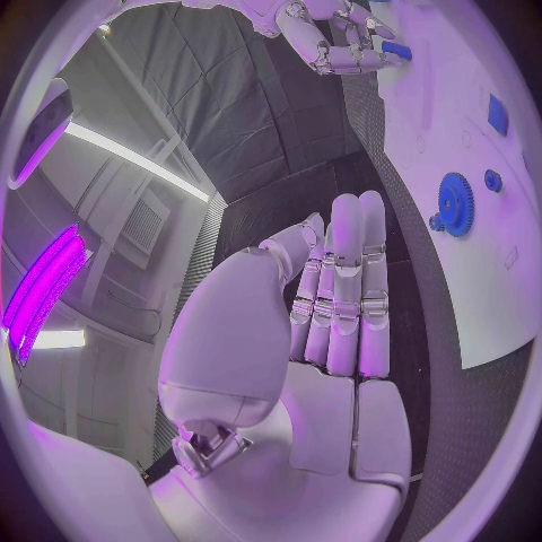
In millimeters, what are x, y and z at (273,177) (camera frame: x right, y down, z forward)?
(1, -645, 1211)

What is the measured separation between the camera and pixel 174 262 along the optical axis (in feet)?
4.996

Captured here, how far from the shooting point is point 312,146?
95.6 centimetres

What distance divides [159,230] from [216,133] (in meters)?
1.200

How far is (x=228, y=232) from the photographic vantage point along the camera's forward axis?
127.3 centimetres

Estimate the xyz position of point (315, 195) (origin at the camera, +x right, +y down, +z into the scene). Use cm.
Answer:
(28.1, -41.1, 95.6)

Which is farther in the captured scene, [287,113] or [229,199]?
[229,199]

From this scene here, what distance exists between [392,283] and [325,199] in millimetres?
567

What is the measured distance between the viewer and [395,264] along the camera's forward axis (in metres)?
0.620

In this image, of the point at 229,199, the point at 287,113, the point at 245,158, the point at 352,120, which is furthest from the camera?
the point at 229,199

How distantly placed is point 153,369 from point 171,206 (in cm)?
158.2

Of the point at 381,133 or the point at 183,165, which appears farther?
the point at 183,165

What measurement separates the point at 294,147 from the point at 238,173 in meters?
0.508

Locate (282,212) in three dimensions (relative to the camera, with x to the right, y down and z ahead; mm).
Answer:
(64, -336, 1045)

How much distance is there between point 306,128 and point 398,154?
0.897m

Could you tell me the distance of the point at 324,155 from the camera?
99.0cm

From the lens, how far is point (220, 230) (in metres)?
1.348

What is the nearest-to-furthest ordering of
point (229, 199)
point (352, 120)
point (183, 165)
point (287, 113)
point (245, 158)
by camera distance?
point (352, 120) → point (287, 113) → point (245, 158) → point (229, 199) → point (183, 165)

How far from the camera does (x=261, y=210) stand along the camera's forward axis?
3.838 feet

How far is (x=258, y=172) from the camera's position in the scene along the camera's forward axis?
1.186m

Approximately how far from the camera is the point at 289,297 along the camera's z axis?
30.67 inches

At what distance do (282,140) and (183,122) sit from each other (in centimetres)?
79.2

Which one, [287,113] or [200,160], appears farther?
[200,160]
